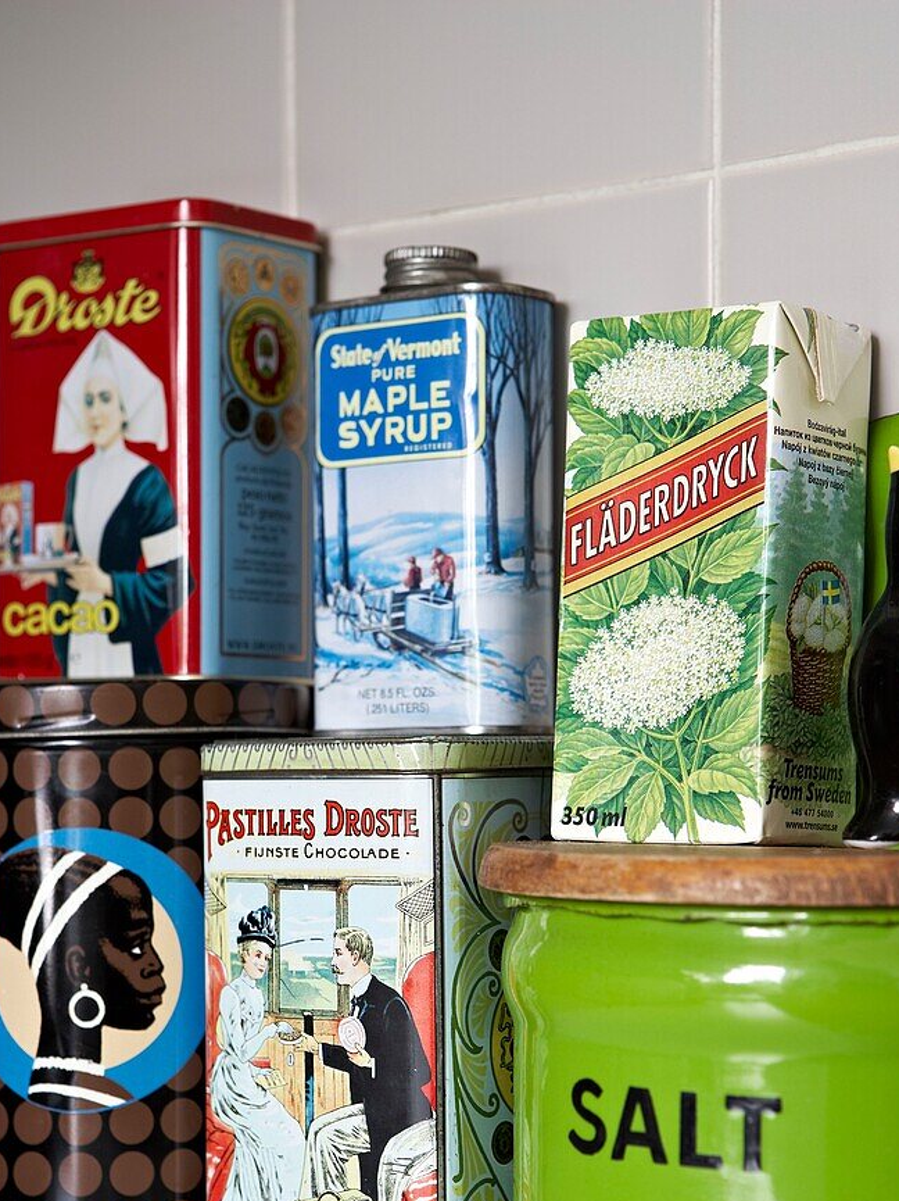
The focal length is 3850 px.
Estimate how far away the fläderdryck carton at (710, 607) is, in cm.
91.7
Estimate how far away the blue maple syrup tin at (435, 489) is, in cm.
98.3
